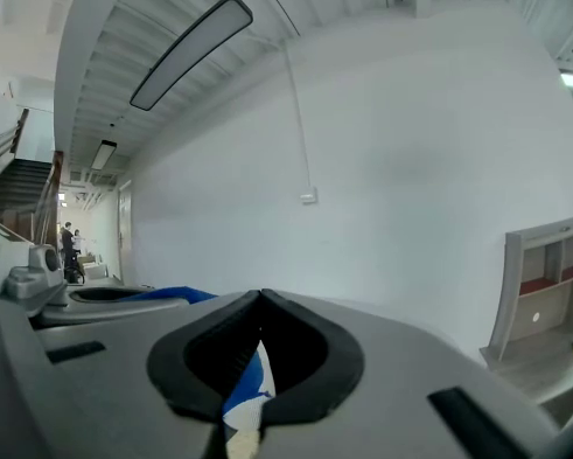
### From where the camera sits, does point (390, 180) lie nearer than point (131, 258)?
yes

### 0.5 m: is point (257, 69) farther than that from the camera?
yes

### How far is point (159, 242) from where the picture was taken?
about 1.786 m

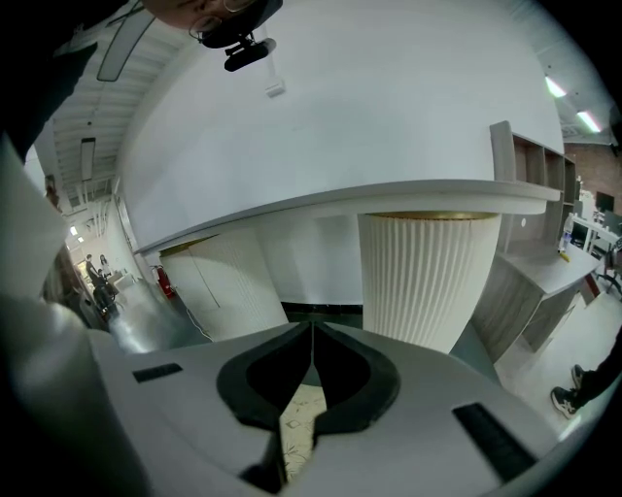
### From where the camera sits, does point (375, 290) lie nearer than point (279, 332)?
no

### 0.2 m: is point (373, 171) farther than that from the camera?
yes

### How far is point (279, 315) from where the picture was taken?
about 0.648 m

